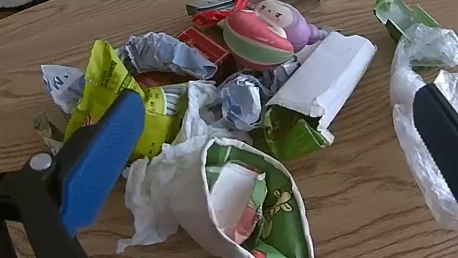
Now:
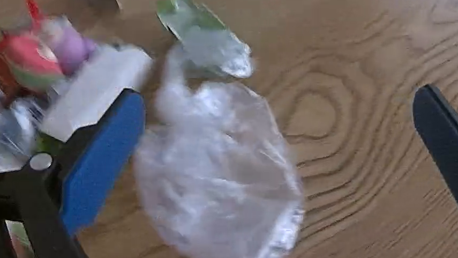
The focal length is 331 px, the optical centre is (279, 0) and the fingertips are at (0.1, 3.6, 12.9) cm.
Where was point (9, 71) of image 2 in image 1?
[216, 45]
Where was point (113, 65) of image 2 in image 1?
[345, 50]
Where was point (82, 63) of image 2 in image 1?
[307, 45]
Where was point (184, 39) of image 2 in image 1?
[406, 33]
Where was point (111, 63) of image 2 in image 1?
[343, 47]
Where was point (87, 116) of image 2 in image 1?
[332, 93]
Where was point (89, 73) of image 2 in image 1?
[321, 55]
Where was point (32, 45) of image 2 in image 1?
[263, 22]
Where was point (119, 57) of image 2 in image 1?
[349, 43]
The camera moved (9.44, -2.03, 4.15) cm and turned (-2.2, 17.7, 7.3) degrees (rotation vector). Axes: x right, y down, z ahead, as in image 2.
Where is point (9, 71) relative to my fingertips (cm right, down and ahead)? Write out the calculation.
Same point in image 1: (216, 45)
Lens distortion: too large to triangulate
Estimated depth ≈ 19.7 cm
Right of the camera ≈ -21.9 cm
Down from the camera ≈ 5.7 cm
From the fingertips = (right, down, depth) − fingertips = (-21.9, 5.7, 19.7) − (0.1, 3.6, 12.9) = (-22.0, 2.1, 6.8) cm
Would the fingertips close on that exact spot? no
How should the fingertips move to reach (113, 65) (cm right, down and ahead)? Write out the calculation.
Same point in image 1: (345, 50)
Lens distortion: too large to triangulate
Estimated depth ≈ 21.1 cm
Right of the camera ≈ -11.8 cm
Down from the camera ≈ 4.6 cm
From the fingertips = (right, down, depth) − fingertips = (-11.8, 4.6, 21.1) − (0.1, 3.6, 12.9) = (-11.9, 1.0, 8.2) cm
Would the fingertips close on that exact spot? no
